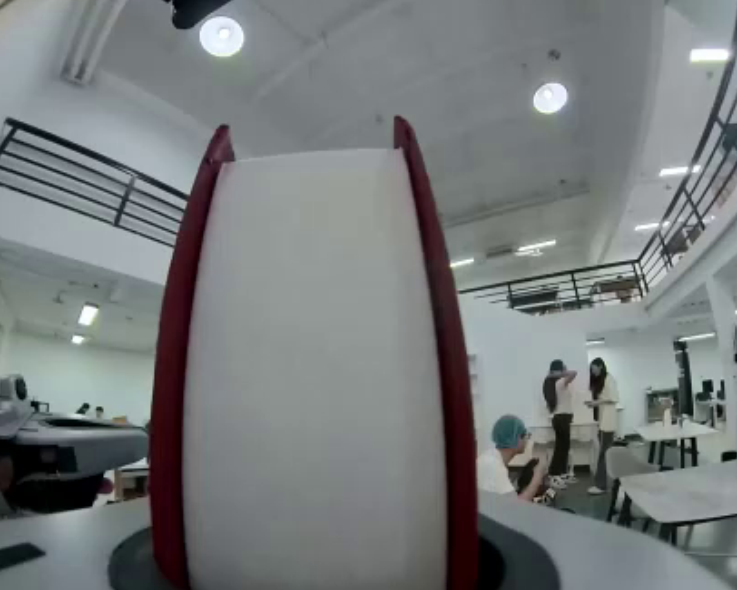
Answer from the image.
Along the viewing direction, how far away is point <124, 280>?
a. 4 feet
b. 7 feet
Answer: b
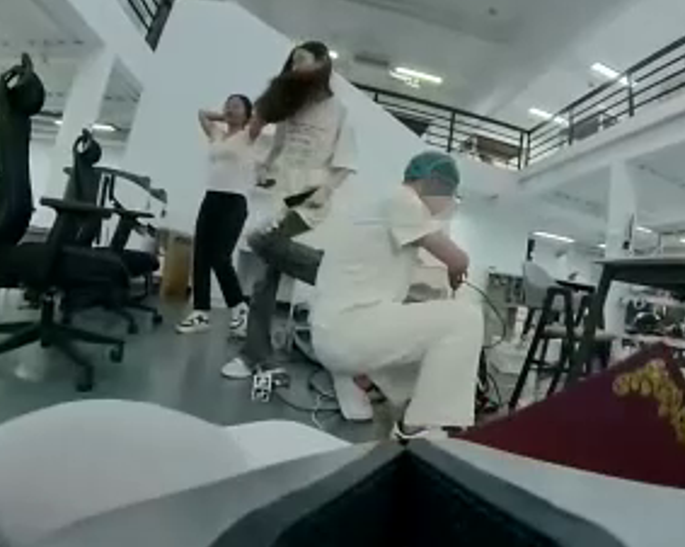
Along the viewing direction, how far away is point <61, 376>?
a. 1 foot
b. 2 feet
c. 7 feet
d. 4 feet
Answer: d
